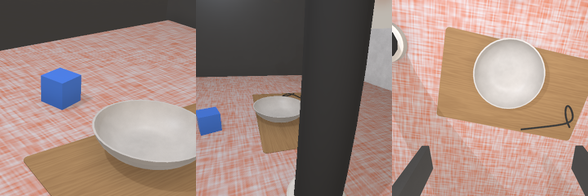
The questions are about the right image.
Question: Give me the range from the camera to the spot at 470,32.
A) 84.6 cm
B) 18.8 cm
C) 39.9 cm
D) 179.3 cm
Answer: C

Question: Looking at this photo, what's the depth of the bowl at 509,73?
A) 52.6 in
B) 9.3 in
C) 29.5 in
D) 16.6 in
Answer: D

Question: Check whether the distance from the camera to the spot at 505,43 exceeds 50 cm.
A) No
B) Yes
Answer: A

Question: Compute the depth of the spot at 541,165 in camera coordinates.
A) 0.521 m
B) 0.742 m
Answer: A

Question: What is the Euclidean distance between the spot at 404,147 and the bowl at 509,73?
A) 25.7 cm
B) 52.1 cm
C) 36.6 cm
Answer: C

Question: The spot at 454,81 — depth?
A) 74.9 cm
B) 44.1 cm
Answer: B

